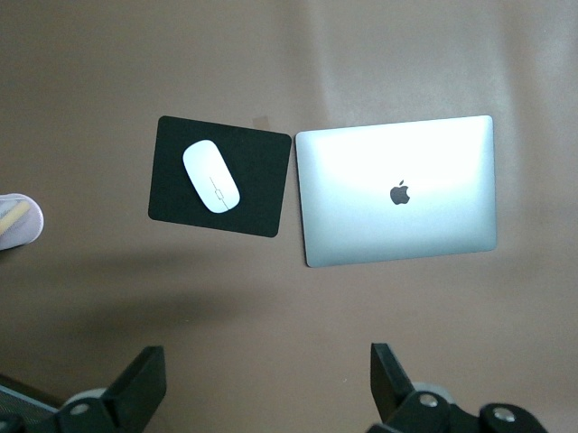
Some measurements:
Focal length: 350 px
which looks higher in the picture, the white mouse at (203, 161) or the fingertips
The white mouse at (203, 161).
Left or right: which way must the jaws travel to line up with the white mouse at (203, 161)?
Left.
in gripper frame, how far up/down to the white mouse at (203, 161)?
117 mm up.
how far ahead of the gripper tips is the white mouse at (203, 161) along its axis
364 mm.
